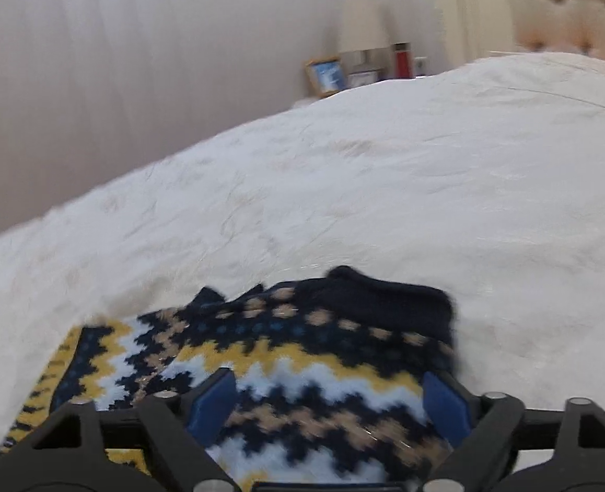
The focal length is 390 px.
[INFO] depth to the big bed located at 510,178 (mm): 360
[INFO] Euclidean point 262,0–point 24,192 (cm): 108.3
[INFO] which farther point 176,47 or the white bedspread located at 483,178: point 176,47
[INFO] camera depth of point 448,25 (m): 1.128
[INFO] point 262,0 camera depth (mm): 1289
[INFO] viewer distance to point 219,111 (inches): 53.9
